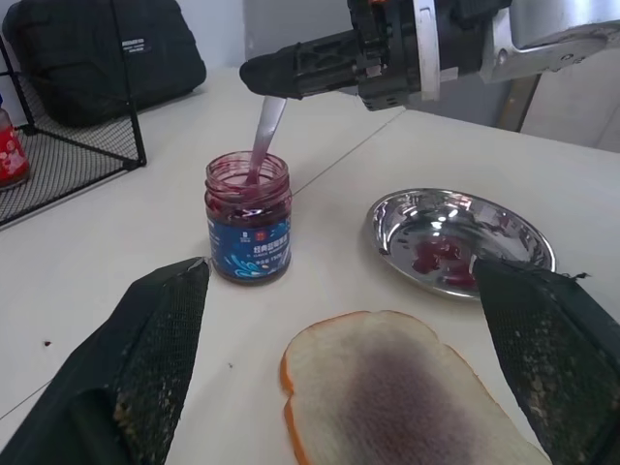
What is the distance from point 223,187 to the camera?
225 mm

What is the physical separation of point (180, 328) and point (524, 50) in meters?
0.190

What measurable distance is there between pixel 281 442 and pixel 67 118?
45.3 centimetres

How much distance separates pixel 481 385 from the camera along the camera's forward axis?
0.202 metres

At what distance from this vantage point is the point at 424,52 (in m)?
0.186

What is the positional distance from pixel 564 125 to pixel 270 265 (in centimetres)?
92.4

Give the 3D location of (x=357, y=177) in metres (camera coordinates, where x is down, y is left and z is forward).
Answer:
(-0.064, -0.051, 0.408)

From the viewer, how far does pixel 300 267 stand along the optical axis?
0.927 feet

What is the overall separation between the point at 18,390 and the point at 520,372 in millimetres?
231

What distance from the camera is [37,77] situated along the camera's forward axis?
1.367 feet

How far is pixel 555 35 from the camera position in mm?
165

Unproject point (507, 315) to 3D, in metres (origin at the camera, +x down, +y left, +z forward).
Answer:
(0.017, -0.044, 0.085)

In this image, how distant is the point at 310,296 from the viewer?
0.259 meters

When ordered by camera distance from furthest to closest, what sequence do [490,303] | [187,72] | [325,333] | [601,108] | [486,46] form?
[601,108], [187,72], [325,333], [486,46], [490,303]

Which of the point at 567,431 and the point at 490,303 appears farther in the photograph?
the point at 490,303

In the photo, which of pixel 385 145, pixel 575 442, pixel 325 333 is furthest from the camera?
pixel 385 145

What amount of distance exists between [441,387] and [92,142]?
17.38 inches

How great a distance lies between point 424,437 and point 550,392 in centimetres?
12.5

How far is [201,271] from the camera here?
9.6 centimetres

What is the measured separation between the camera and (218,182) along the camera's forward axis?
225 mm

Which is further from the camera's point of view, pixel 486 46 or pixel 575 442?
pixel 486 46

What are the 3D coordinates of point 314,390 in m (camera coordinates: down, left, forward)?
(0.078, -0.002, 0.194)

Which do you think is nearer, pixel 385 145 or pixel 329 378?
pixel 329 378
